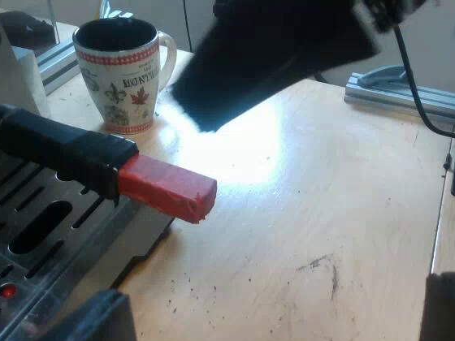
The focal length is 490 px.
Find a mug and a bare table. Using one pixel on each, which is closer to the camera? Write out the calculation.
Mug: pixel (121, 73), depth ≈ 47.4 cm
Bare table: pixel (320, 243), depth ≈ 42.5 cm
Compare the depths: 42.5 < 47.4
Closer: bare table
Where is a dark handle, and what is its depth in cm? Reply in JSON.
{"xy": [56, 146], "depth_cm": 25.0}
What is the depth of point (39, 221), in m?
0.353
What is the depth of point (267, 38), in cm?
18.3
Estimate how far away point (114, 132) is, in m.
0.537
